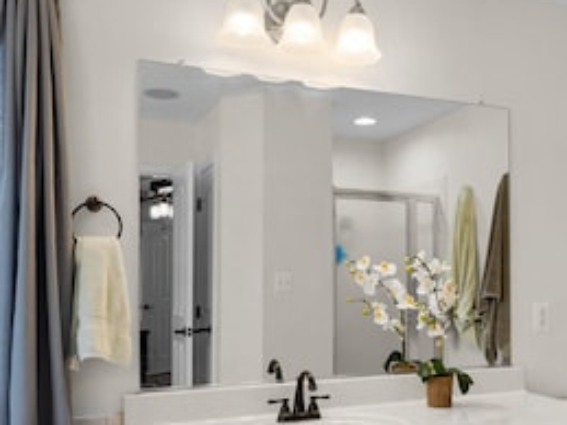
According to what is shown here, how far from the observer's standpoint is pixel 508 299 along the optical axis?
107 inches

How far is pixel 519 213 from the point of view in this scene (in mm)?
2780

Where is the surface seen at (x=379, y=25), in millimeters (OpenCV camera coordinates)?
(372, -696, 2614)

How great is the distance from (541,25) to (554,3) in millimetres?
118

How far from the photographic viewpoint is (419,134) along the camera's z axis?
2620 mm

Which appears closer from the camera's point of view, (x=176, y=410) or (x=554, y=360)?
(x=176, y=410)

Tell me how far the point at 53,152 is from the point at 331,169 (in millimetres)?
937

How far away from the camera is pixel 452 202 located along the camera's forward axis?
264cm

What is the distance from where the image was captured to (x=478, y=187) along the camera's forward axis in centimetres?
271

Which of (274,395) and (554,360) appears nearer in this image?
(274,395)

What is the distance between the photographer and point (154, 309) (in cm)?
222

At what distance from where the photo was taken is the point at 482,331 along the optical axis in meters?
2.63

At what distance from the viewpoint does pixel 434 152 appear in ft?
8.63

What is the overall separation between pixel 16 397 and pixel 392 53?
1.75 metres

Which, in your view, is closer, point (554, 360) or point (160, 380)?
point (160, 380)

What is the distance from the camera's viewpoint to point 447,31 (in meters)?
2.72

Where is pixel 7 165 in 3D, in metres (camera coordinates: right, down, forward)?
(-0.76, -0.12, 1.99)

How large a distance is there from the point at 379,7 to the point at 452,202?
79cm

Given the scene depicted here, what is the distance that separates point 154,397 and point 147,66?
3.48ft

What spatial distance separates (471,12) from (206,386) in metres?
1.79

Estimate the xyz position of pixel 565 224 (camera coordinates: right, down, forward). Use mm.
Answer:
(1232, 55, 2857)
